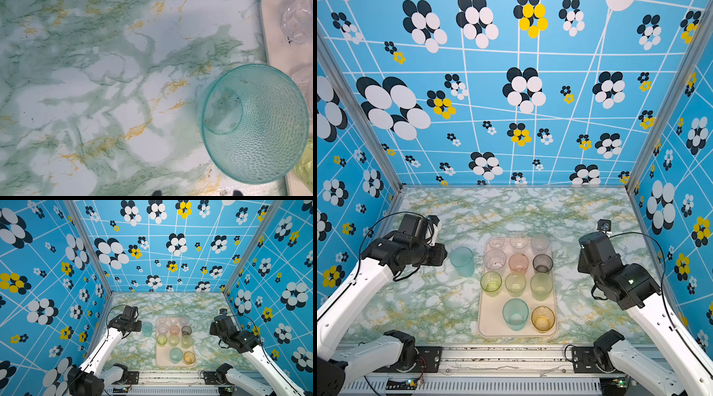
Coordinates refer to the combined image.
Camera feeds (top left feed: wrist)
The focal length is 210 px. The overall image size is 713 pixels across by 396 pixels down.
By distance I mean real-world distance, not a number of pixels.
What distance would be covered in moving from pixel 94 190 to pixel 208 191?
132 mm

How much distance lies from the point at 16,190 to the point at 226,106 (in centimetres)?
25.1

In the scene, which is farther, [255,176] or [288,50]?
[288,50]

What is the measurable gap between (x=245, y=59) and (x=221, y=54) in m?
0.032

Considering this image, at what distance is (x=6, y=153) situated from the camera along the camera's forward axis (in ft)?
0.906

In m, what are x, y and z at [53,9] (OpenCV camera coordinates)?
(-0.117, -0.099, 0.269)

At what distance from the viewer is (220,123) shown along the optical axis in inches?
10.08

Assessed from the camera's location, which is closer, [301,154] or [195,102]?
[301,154]

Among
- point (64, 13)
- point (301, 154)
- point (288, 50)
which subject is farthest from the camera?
point (64, 13)

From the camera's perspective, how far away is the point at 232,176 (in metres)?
0.144

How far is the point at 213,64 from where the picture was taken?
255 millimetres

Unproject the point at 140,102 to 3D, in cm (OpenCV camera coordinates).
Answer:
(-1.5, 0.4, 26.4)

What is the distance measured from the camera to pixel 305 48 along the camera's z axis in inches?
9.57

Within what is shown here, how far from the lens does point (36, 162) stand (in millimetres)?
274

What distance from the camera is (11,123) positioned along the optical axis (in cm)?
27.5

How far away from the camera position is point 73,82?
0.269m

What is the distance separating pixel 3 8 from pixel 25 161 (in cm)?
16.4
